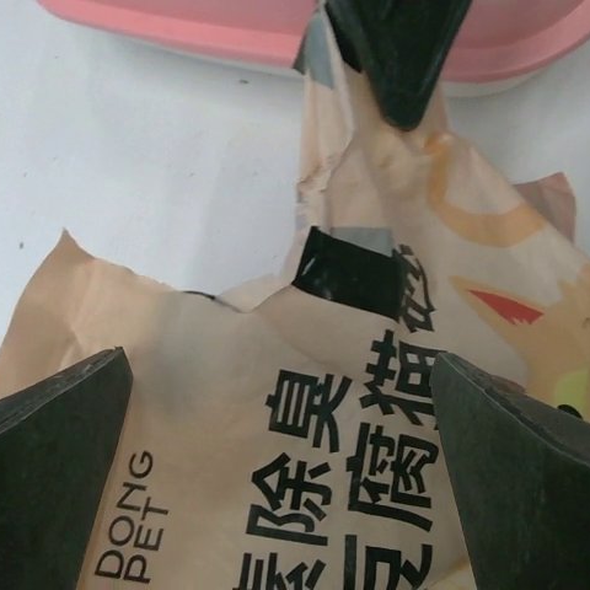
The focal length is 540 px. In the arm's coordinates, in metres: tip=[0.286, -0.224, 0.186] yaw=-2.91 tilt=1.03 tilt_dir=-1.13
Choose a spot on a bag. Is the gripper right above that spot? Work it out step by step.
Bag: at (278, 484)
Going straight down, the gripper lands at: (281, 360)
Gap right in the image ≈ 0.003 m
Gap up in the image ≈ -0.032 m
Image right, in the arm's axes = (cos(yaw), sin(yaw)) = (cos(-2.91), sin(-2.91)) = (-0.973, -0.230)
Image up, in the arm's axes = (-sin(yaw), cos(yaw)) = (0.230, -0.973)
Move = gap right × image right + gap up × image up = 0.003 × (-0.973, -0.230) + (-0.032) × (0.230, -0.973) = (-0.010, 0.030) m
Target = tip + move = (0.286, -0.224) + (-0.010, 0.030) = (0.276, -0.194) m
Length of the move = √((-0.010)² + 0.030²) = 0.032 m
Lined up (within 0.02 m)? 0.032 ≥ 0.02, so no
